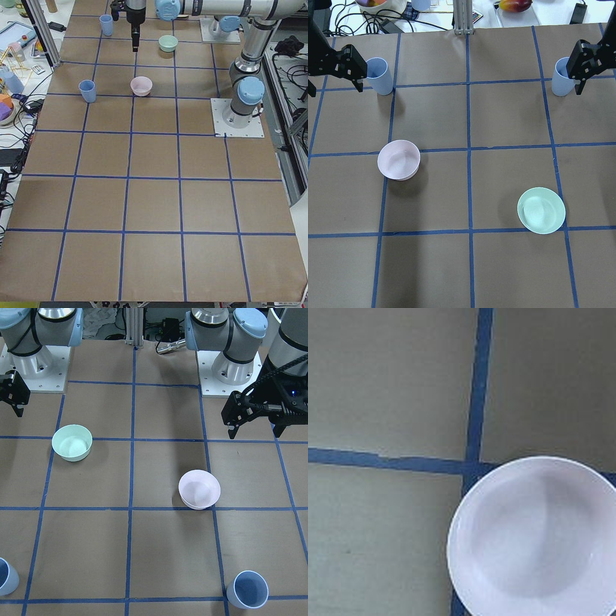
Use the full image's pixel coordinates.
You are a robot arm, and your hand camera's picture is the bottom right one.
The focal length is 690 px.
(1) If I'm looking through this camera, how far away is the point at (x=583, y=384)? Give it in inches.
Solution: 18in
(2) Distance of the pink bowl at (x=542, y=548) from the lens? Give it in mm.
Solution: 475mm
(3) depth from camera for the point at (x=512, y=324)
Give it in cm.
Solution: 46cm
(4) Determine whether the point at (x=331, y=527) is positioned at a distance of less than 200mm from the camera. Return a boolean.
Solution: false
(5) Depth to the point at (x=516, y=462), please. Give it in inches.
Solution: 17in
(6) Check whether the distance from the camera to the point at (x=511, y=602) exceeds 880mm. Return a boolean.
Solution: false
